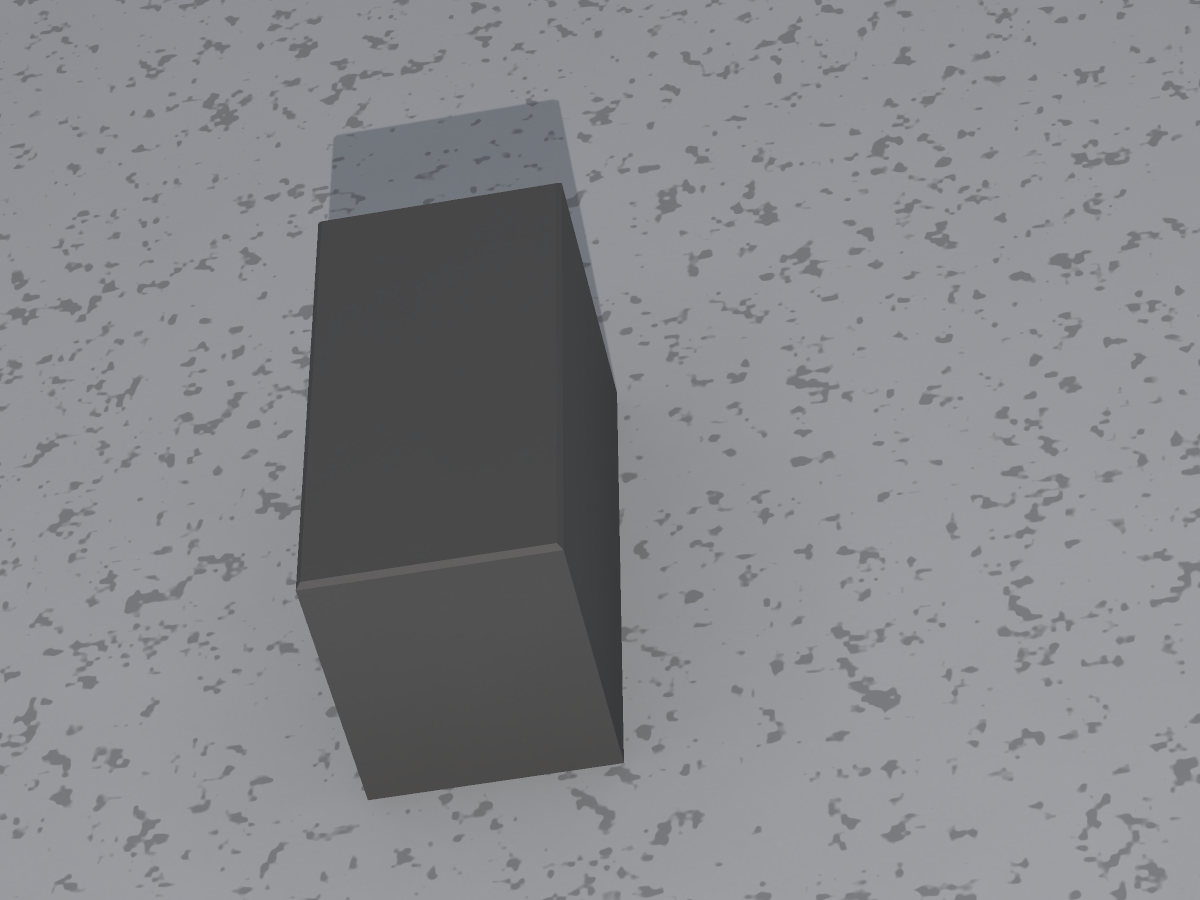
What does the box measure lengthwise (cm)? 9.4 cm
Give me the range from the camera to the box. Measure in cm. 62.2 cm
